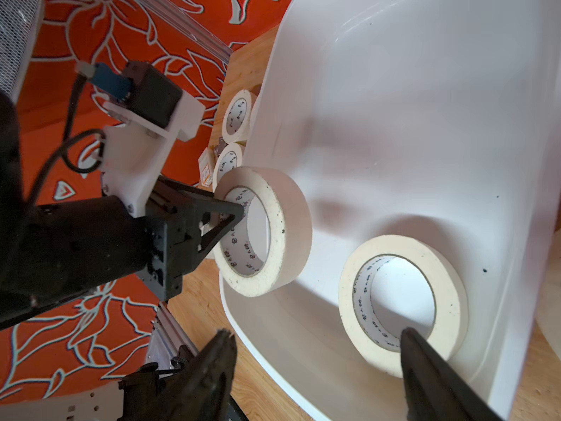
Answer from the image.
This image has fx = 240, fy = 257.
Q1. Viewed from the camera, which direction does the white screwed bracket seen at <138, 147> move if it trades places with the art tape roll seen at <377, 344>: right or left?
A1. Right.

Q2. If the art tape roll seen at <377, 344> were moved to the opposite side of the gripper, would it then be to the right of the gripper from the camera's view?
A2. No.

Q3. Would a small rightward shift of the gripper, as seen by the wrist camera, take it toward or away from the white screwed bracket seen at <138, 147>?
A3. Away from.

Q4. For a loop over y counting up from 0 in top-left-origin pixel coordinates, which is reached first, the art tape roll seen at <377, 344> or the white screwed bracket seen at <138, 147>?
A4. The white screwed bracket.

